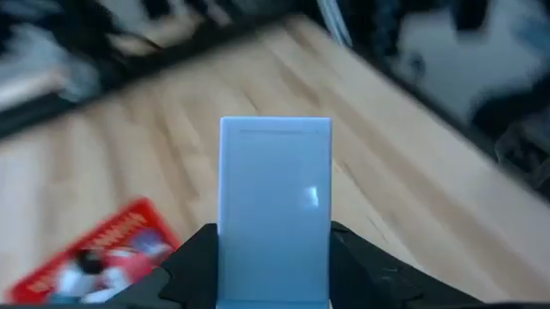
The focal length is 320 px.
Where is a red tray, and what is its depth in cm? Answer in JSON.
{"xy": [137, 219], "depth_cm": 32.7}
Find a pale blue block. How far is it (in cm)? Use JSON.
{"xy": [275, 148], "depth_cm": 9.9}
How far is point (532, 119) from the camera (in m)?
0.31
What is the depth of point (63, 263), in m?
0.30
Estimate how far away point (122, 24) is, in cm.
56.8
